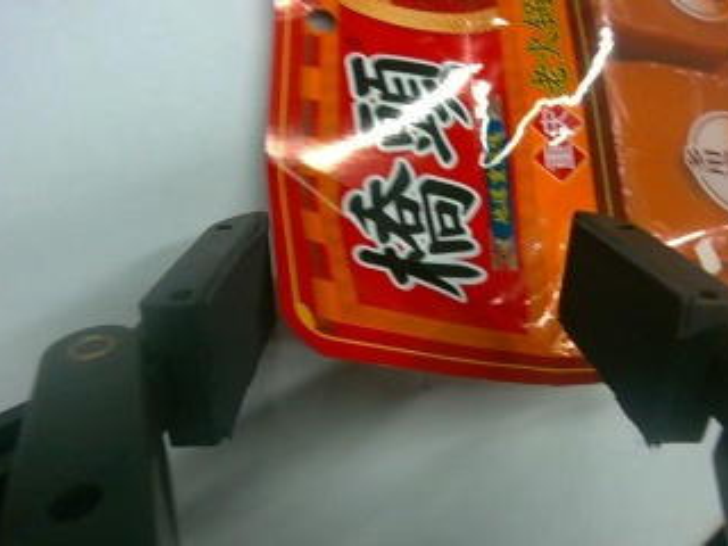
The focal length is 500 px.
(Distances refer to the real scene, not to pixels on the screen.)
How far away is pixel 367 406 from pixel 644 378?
0.06 metres

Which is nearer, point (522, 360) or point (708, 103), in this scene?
point (522, 360)

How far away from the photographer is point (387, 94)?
12.4cm

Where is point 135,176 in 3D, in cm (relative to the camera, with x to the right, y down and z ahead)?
(-4.9, -2.1, 10.9)

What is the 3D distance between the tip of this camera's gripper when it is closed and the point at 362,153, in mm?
27

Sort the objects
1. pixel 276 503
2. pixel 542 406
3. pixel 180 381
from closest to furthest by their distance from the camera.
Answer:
pixel 180 381 < pixel 276 503 < pixel 542 406

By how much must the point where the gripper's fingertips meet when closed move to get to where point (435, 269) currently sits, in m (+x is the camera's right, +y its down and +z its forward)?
(0.007, 0.004, 0.005)

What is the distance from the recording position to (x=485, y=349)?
109mm

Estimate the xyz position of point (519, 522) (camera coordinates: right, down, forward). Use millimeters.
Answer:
(35, 56, 109)

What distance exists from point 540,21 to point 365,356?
107 mm

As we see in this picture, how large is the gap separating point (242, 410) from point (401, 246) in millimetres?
49

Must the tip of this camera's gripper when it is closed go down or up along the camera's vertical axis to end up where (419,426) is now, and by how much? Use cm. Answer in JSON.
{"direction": "down", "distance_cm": 3.9}

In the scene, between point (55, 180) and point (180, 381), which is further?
point (55, 180)

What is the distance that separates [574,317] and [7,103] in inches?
4.90

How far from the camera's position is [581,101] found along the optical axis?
0.427 feet

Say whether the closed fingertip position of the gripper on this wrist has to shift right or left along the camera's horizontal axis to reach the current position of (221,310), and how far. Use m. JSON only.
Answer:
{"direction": "left", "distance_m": 0.031}

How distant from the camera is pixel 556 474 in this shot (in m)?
0.12

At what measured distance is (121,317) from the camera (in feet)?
0.33

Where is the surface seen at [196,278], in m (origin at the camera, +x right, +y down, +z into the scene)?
(-0.025, 0.001, 0.076)

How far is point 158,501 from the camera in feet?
0.17

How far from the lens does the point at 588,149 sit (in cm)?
12.6

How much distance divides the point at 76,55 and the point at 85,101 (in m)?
0.01

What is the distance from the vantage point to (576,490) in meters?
0.12

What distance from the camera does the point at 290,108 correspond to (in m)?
0.12

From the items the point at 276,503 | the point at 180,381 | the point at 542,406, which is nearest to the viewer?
the point at 180,381

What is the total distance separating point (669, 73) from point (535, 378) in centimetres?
9.9

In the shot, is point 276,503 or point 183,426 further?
point 276,503
